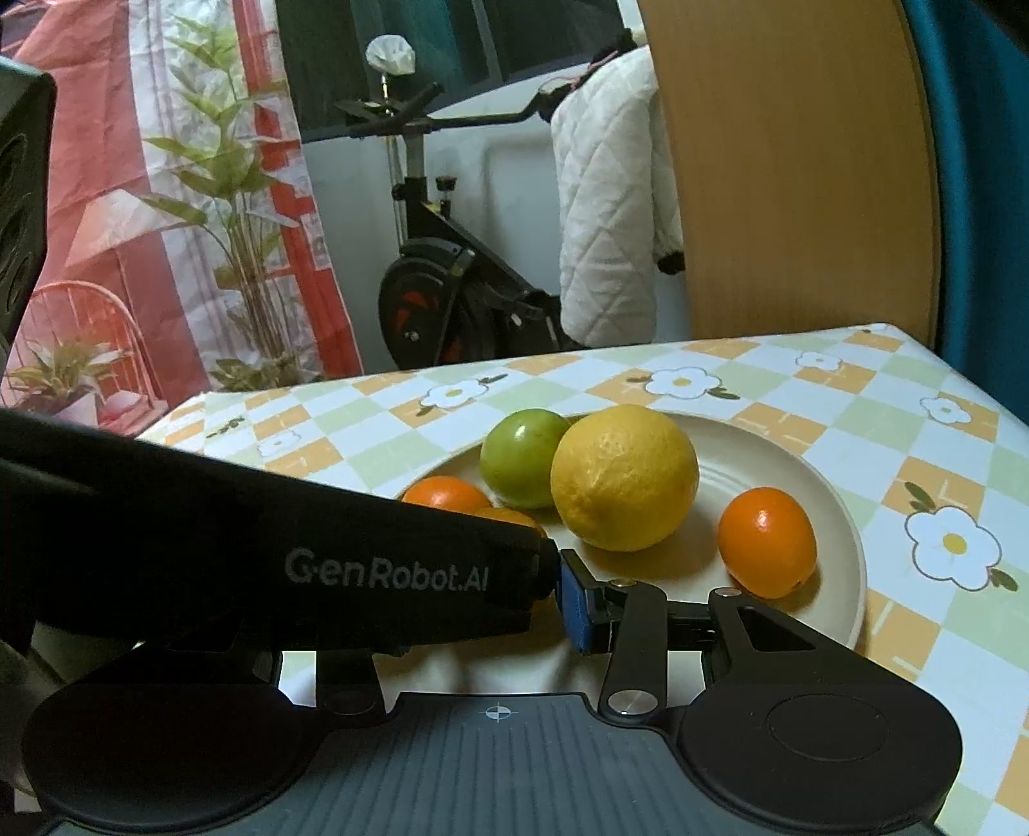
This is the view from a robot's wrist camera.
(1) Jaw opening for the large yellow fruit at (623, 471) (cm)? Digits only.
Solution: 5.4
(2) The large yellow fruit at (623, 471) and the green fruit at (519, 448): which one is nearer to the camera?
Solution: large yellow fruit
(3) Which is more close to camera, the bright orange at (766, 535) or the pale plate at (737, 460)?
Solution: bright orange
